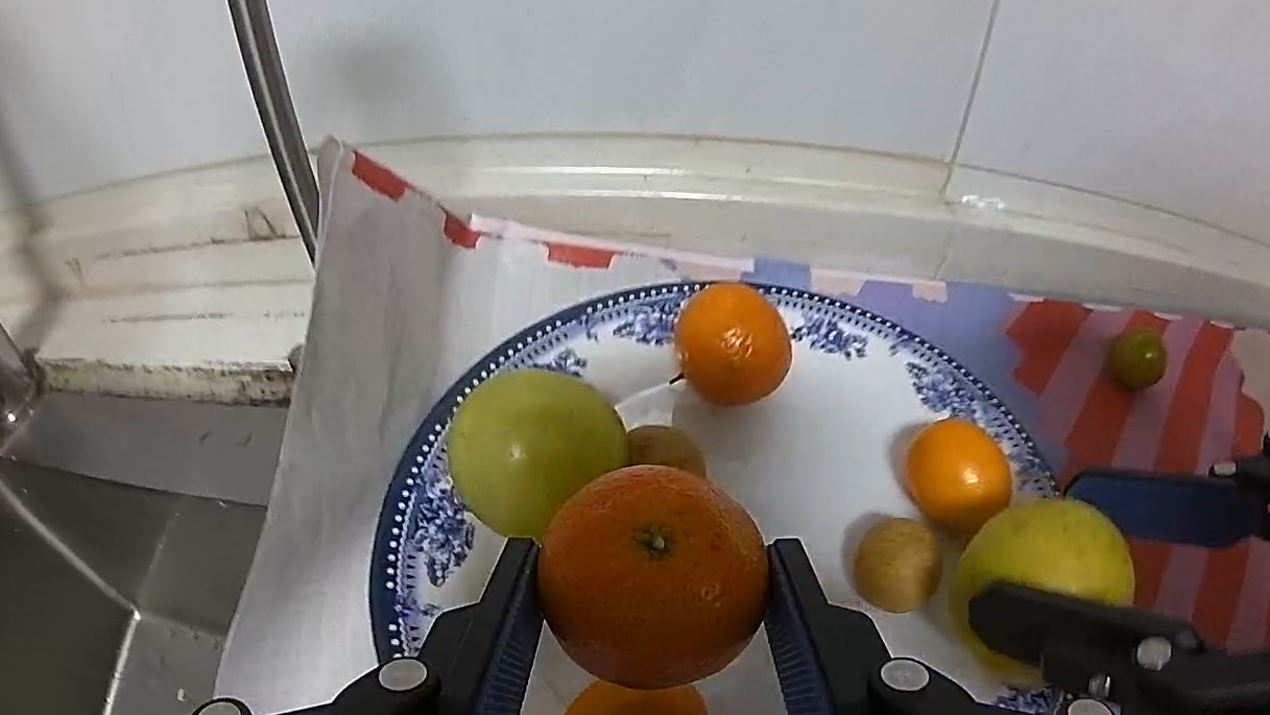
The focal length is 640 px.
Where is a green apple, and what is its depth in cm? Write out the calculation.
Location: (529, 438)
Edges: (463, 501), (593, 388)
Apparent size = sqrt((593 - 463)^2 + (501 - 388)^2) = 172 px
Actual size: about 4.6 cm
Depth = focal length * actual size / apparent size = 640 * 4.6 / 172 = 17.1 cm
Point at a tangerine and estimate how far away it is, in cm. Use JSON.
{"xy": [650, 561], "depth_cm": 9.7}
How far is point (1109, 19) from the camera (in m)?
0.175
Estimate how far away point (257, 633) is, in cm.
14.7
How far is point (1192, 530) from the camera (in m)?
0.119
